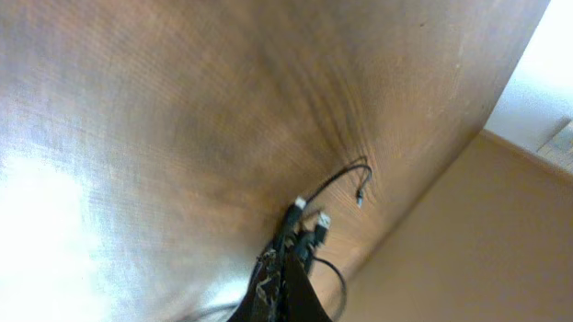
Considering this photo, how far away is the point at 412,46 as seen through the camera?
0.722 ft

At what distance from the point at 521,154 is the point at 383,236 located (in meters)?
0.498

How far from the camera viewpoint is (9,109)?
0.079 metres

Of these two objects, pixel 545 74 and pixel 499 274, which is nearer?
pixel 545 74

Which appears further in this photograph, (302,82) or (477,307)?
(477,307)

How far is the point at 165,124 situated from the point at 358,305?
0.922 meters

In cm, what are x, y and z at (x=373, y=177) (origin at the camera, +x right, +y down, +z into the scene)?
(10.7, 2.0, 36.3)

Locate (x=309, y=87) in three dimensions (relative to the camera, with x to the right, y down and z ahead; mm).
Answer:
(13, -40, 163)

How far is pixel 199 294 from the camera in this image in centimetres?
22.8

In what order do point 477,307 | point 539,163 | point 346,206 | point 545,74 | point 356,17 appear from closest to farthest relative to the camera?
point 356,17
point 346,206
point 545,74
point 477,307
point 539,163

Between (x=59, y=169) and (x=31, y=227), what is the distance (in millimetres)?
25

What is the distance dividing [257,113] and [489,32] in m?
0.328

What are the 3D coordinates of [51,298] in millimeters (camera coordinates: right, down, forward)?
(-102, 60, 128)

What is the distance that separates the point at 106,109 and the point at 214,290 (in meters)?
0.192

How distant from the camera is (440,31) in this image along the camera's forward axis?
0.237 m

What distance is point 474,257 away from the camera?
818 millimetres

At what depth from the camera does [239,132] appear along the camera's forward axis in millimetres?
147

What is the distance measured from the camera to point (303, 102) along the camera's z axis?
0.551ft

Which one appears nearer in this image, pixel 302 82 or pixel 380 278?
pixel 302 82

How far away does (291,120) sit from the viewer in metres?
0.171

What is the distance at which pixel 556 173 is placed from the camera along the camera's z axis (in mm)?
817

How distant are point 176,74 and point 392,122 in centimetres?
23.2

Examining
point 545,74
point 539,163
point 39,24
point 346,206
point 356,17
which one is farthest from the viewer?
point 539,163
